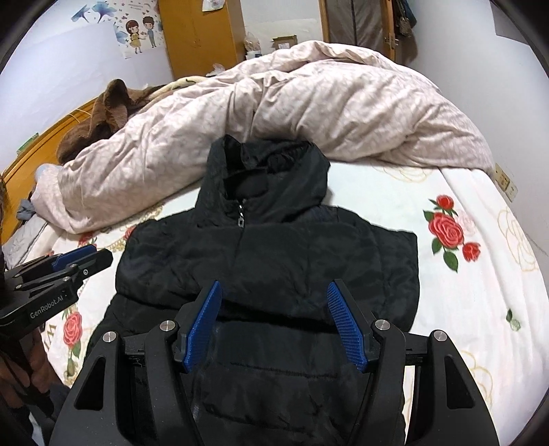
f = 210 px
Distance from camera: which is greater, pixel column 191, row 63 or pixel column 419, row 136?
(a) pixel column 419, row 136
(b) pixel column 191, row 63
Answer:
(b) pixel column 191, row 63
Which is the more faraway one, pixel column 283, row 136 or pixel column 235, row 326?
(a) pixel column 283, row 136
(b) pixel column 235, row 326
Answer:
(a) pixel column 283, row 136
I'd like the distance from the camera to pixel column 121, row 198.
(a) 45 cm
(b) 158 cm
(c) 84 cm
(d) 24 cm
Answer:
(a) 45 cm
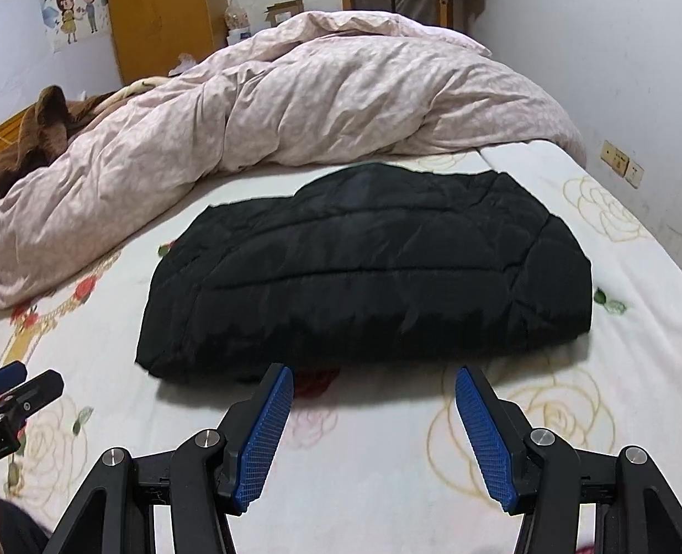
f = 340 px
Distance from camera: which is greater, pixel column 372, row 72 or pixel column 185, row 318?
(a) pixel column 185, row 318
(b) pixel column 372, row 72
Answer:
(b) pixel column 372, row 72
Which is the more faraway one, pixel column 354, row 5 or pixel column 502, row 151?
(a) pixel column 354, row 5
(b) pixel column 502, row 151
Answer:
(a) pixel column 354, row 5
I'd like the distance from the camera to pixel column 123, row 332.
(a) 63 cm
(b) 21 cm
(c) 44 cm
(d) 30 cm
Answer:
(c) 44 cm
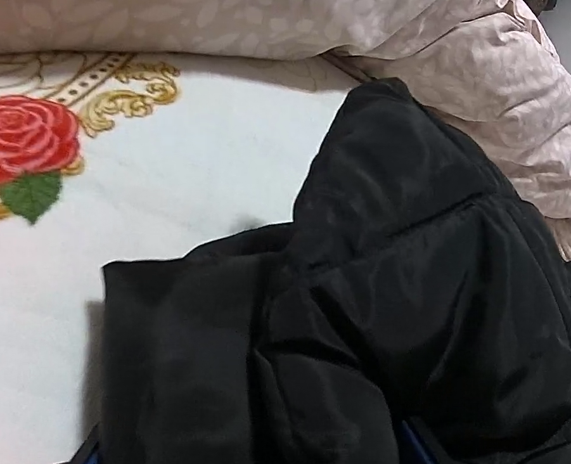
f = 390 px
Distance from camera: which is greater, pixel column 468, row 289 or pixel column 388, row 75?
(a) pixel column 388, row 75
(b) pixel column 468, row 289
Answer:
(a) pixel column 388, row 75
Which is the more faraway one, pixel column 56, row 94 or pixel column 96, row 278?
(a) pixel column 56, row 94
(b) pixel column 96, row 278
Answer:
(a) pixel column 56, row 94
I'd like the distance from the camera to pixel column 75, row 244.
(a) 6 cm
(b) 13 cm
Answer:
(b) 13 cm
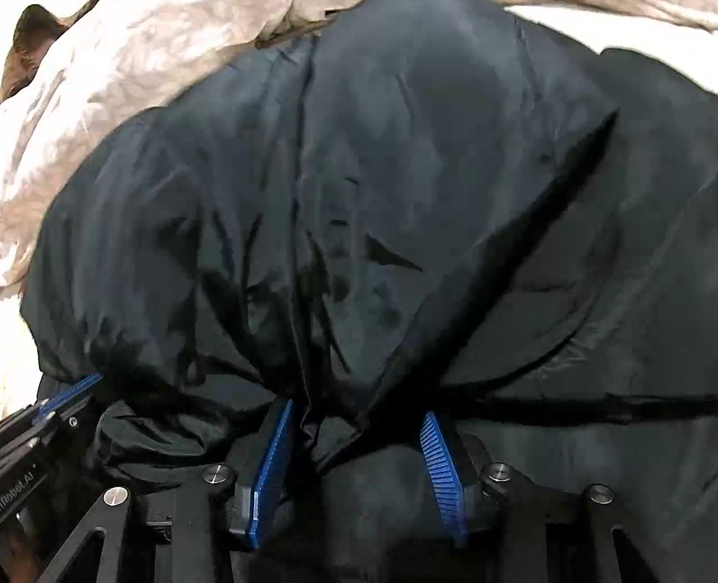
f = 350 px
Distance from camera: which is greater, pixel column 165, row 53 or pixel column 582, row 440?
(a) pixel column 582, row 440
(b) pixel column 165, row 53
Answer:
(b) pixel column 165, row 53
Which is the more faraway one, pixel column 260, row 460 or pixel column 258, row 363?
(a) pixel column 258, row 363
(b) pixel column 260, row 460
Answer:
(a) pixel column 258, row 363
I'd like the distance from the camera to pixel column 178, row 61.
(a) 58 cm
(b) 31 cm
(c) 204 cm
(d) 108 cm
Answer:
(b) 31 cm
